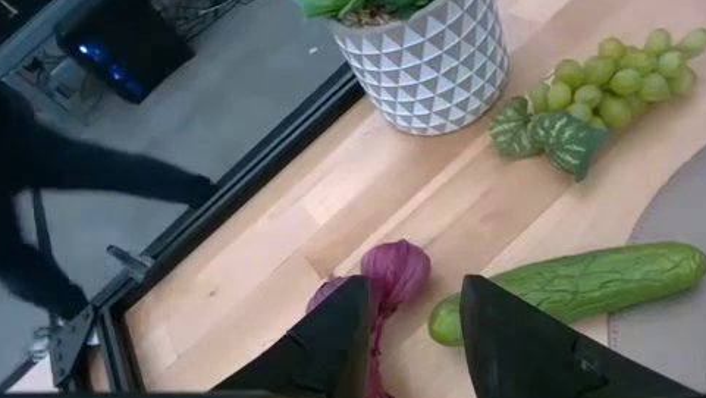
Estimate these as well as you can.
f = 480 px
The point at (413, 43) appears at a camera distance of 36 cm.
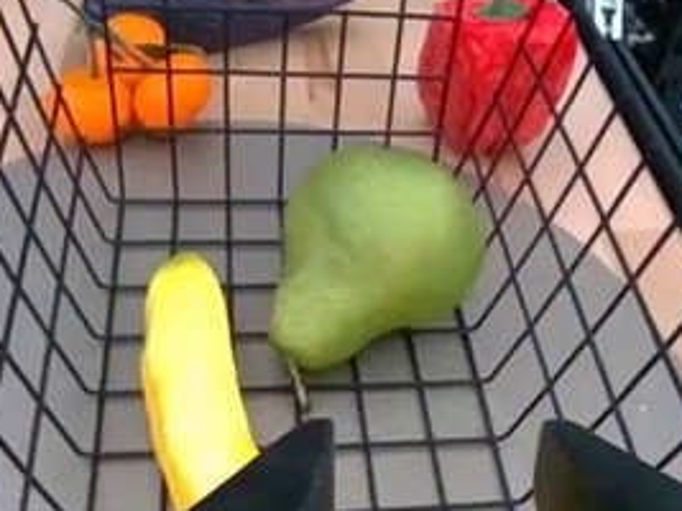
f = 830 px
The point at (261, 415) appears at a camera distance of 34 cm.
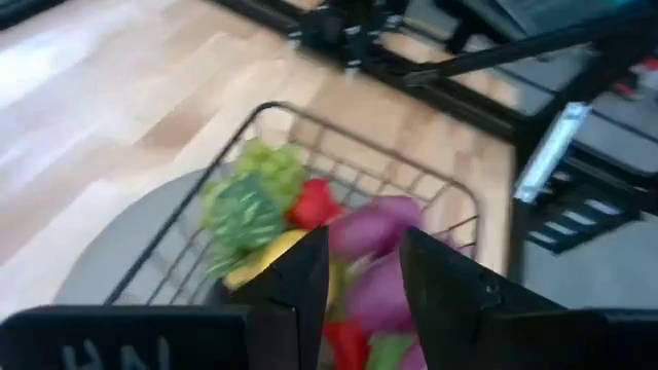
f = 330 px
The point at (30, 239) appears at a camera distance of 32 cm.
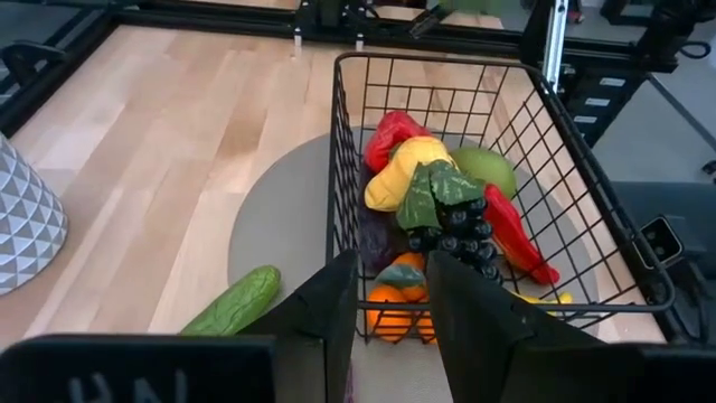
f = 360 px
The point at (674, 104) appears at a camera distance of 190 cm.
